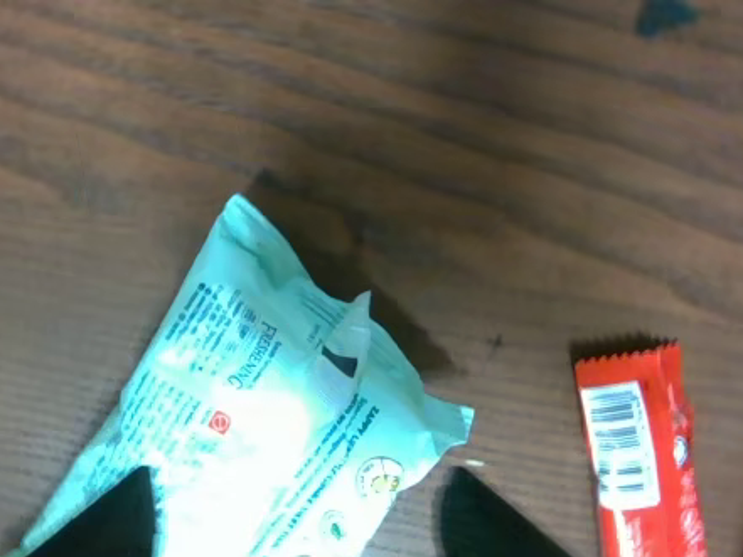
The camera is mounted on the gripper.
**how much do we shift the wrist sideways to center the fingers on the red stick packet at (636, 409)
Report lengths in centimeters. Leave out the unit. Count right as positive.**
9.2

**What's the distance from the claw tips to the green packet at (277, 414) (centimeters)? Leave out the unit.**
3.6

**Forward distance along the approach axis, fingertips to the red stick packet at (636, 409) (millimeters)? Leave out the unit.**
46

